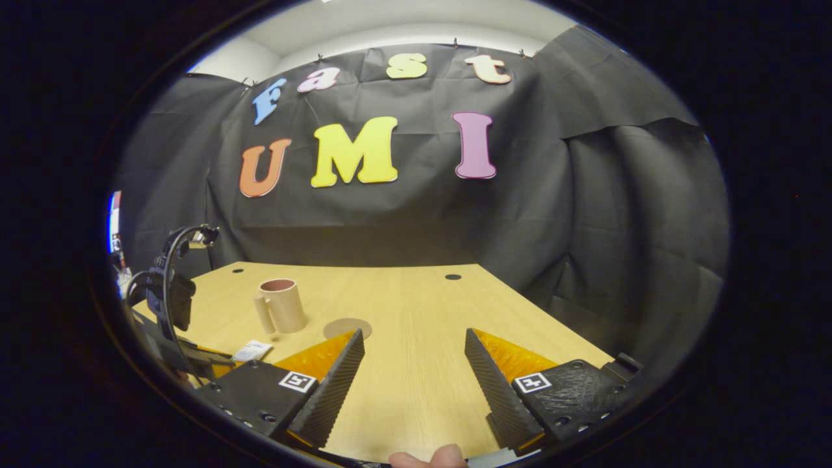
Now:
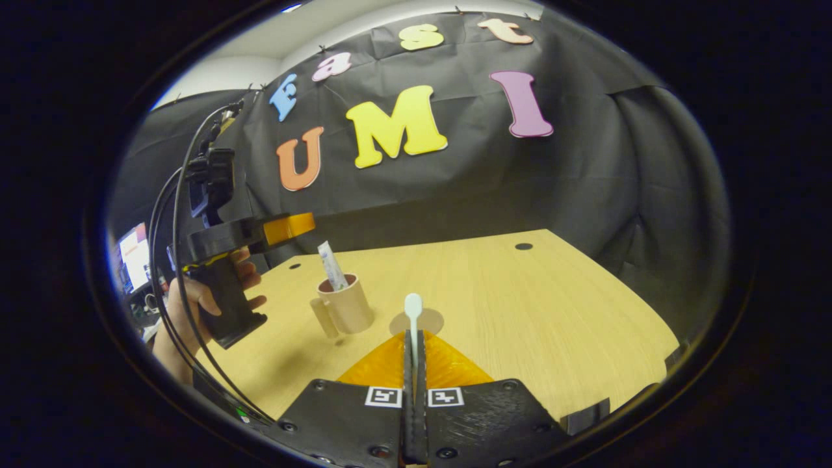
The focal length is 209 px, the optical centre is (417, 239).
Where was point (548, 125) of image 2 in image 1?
[492, 168]
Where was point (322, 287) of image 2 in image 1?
[264, 286]
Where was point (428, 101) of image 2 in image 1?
[390, 133]
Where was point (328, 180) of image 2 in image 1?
[283, 193]
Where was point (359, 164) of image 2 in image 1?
[314, 183]
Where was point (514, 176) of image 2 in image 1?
[452, 212]
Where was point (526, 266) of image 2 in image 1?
[453, 293]
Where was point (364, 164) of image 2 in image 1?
[318, 184]
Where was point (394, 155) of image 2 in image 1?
[347, 180]
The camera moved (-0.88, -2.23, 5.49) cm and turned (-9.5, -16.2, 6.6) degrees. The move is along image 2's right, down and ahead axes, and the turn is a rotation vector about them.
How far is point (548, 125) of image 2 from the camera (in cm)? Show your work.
Same point in image 1: (492, 168)
Lens distortion: too large to triangulate
Estimated depth ~ 49.8 cm
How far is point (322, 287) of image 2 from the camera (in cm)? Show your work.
Same point in image 1: (264, 286)
Lens distortion: too large to triangulate
Estimated depth ~ 32.4 cm
